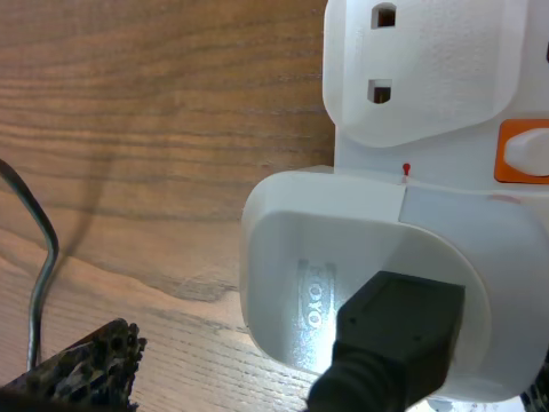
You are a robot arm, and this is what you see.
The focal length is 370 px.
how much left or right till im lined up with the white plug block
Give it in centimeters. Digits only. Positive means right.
3.8
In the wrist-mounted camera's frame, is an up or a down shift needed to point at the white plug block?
up
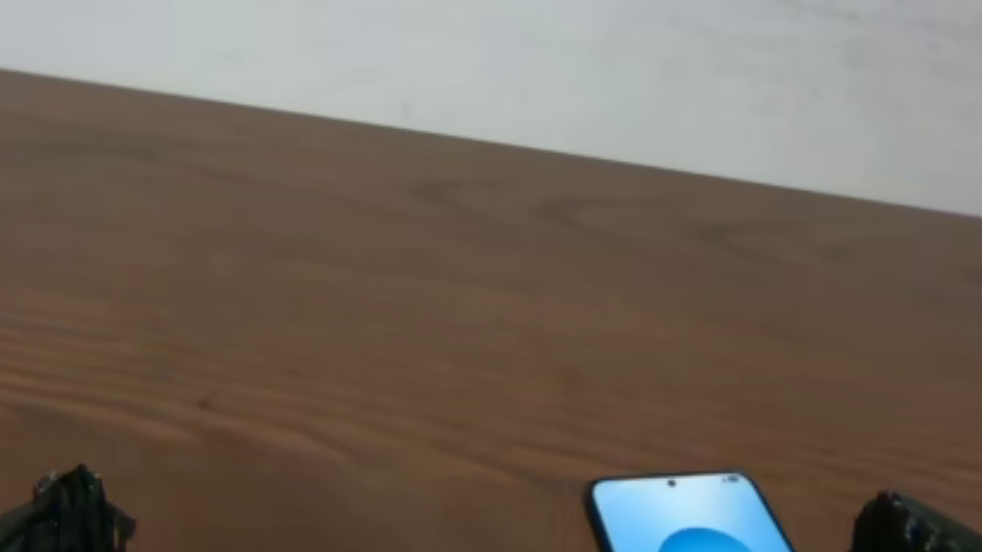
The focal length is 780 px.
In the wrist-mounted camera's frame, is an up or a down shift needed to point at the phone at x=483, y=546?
down
